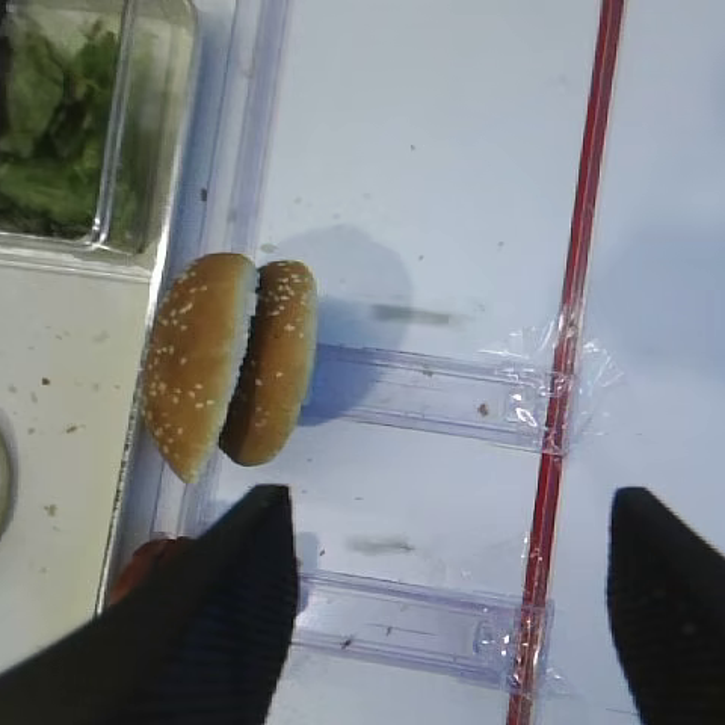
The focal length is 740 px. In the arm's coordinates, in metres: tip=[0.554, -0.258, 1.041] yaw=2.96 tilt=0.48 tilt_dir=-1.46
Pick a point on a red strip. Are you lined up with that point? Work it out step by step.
Red strip: at (561, 399)
Spot straight below the gripper: (518, 447)
Offset right in the image ≈ 0.020 m
Offset up in the image ≈ 0.024 m
Image right, in the arm's axes = (cos(yaw), sin(yaw)) = (cos(2.96), sin(2.96)) = (-0.984, 0.181)
Image up, in the arm's axes = (-sin(yaw), cos(yaw)) = (-0.181, -0.984)
Move = offset right · image right + offset up · image up = 0.020 · (-0.984, 0.181) + 0.024 · (-0.181, -0.984) = (-0.024, -0.020) m
Goal = tip + move = (0.554, -0.258) + (-0.024, -0.020) = (0.530, -0.278) m
Distance to move = √((-0.024)² + (-0.020)²) = 0.031 m
Lined up (within 0.02 m)? 0.031 ≥ 0.02, so no
